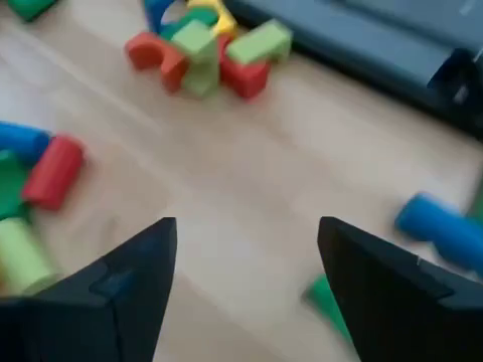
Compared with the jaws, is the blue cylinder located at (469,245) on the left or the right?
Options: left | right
right
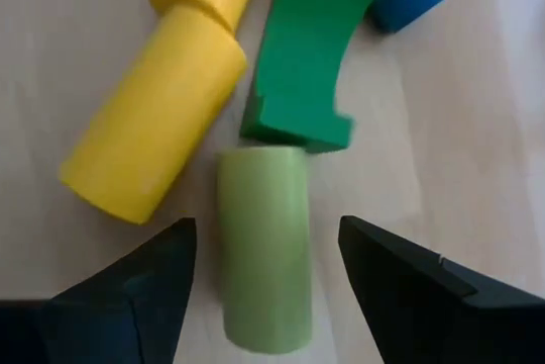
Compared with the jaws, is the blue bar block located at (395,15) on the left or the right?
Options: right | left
right
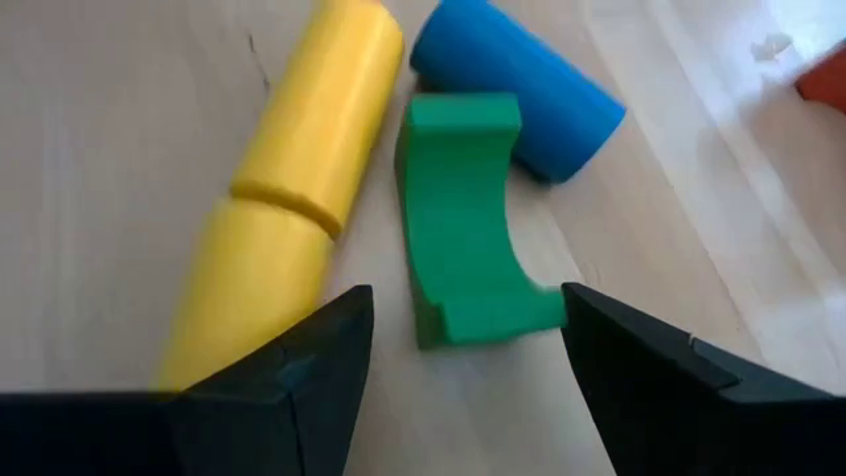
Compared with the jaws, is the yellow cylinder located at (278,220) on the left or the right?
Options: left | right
left
